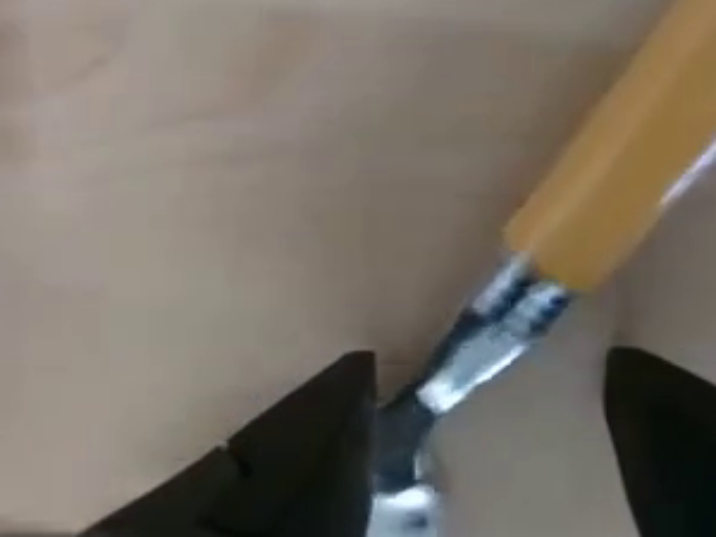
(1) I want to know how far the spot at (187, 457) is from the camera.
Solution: 0.118 metres
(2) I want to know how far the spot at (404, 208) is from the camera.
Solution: 0.100 metres
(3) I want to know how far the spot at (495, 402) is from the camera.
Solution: 0.108 metres
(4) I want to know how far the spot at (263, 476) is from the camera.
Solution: 0.068 metres
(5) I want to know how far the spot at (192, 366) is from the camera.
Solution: 0.112 metres
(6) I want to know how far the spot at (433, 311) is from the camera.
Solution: 0.105 metres
